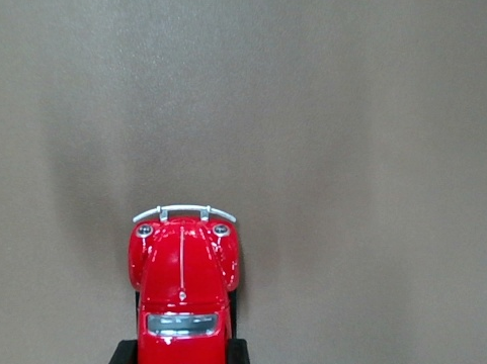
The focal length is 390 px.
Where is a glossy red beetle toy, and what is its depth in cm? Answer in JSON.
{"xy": [182, 255], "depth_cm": 14.6}
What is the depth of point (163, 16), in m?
0.16
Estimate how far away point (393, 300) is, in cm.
17.7
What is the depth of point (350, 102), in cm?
16.8
